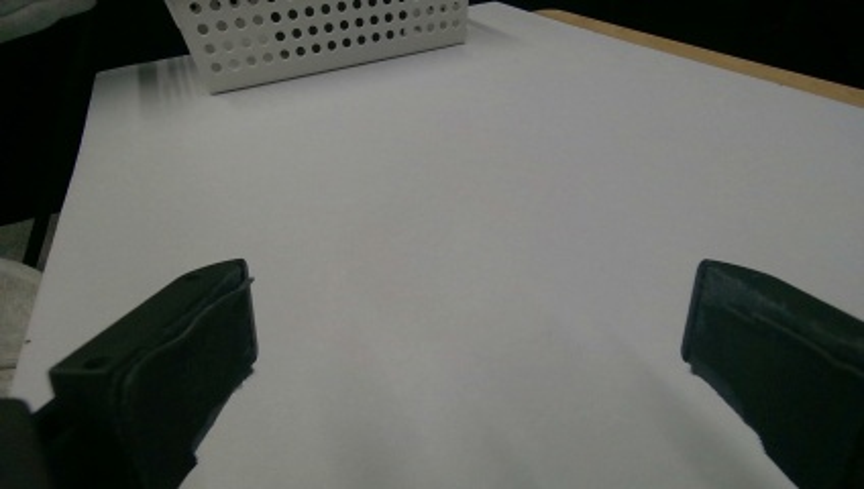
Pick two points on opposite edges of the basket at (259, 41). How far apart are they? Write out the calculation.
Actual size ≈ 24.4 cm
Edges: (188, 46), (447, 46)
Size in the image = 447 - 188 = 259 px
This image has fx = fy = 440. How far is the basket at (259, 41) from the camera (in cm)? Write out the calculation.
Distance = focal length · actual size / size in the image = 440 · 24.4 / 259 = 41.5 cm
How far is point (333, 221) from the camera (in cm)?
24.2
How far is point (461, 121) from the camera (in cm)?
33.2
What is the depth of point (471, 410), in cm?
15.3
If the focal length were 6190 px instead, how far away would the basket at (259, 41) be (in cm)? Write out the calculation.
Distance = focal length · actual size / size in the image = 6190 · 24.4 / 259 = 583.2 cm
